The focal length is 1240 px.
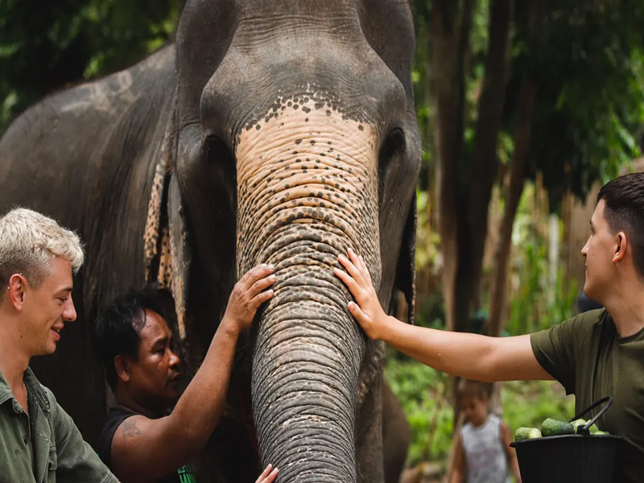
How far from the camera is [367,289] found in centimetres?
364

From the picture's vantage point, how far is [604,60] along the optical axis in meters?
7.09

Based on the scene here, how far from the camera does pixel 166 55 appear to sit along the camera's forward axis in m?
5.93

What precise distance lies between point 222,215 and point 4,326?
1.44m

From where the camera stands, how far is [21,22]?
7.57 m

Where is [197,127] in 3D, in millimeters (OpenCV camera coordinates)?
(-446, -408, 4431)

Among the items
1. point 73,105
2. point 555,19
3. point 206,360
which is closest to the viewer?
point 206,360

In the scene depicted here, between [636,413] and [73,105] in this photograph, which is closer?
[636,413]

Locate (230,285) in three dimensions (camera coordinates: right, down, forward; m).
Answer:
(-0.32, 0.16, 4.38)

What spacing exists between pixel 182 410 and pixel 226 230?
0.93 metres

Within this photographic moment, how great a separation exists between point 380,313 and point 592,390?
2.27ft

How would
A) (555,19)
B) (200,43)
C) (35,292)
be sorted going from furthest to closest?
1. (555,19)
2. (200,43)
3. (35,292)

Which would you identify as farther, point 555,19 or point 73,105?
point 555,19

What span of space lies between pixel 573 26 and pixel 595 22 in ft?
0.44

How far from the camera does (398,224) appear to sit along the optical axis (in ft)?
14.9

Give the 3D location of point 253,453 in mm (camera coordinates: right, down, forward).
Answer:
(-265, 817, 4768)

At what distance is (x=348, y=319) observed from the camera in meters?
3.58

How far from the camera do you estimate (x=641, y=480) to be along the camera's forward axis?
126 inches

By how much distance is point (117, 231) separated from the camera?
5.54 meters

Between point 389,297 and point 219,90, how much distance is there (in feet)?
3.36

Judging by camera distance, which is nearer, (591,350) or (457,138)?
(591,350)

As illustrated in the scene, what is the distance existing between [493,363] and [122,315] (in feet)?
3.95

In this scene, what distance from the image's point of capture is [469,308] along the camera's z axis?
7831 millimetres
